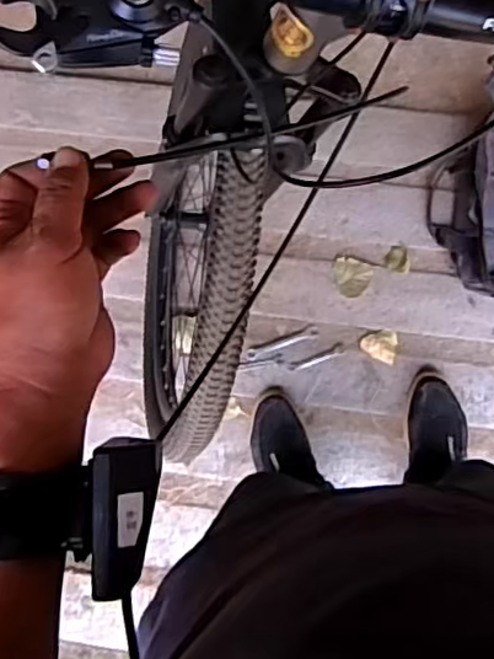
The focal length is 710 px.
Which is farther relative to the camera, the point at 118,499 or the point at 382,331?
the point at 382,331

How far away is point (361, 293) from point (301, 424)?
0.841 ft

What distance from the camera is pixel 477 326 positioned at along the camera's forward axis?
4.070 ft

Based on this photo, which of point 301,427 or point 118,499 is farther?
point 301,427

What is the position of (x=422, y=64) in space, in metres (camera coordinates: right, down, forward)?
(0.330, -0.497, 1.257)

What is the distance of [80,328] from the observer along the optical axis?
36.6 centimetres

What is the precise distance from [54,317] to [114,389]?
0.997m

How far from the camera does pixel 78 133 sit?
132.1 cm

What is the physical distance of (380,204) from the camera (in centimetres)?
126.9

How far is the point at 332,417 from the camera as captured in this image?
1.287m

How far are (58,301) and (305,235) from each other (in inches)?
38.33

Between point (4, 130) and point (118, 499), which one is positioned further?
point (4, 130)

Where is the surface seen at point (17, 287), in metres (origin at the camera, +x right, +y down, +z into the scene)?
(-0.111, -0.022, 0.350)

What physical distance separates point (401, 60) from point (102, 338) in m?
1.082

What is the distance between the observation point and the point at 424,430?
1219mm

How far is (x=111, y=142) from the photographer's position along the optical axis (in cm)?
132.2

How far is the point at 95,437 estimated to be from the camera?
1.350m

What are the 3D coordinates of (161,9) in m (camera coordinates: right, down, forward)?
(-0.043, -0.158, 0.332)

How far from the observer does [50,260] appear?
0.348 meters

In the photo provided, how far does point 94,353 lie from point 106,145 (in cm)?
101.9

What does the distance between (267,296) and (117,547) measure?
0.967m
